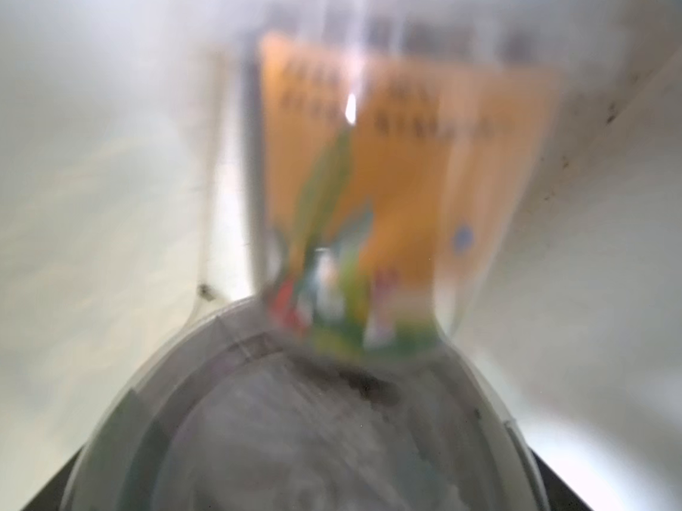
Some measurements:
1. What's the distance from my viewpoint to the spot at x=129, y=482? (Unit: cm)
7.1 cm
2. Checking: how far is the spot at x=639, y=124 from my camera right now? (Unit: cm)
8.5 cm
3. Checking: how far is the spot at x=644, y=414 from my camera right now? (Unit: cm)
10.0 cm
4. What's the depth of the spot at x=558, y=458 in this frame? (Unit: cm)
11.8 cm
